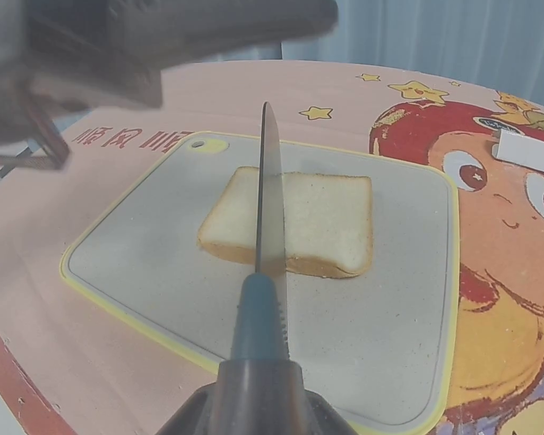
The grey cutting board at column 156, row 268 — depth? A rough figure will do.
About 17 cm.
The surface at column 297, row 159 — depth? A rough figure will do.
About 23 cm.
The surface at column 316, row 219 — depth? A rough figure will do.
About 17 cm.
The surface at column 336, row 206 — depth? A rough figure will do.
About 17 cm.
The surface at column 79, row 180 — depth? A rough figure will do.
About 27 cm.
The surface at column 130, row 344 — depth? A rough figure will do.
About 13 cm.
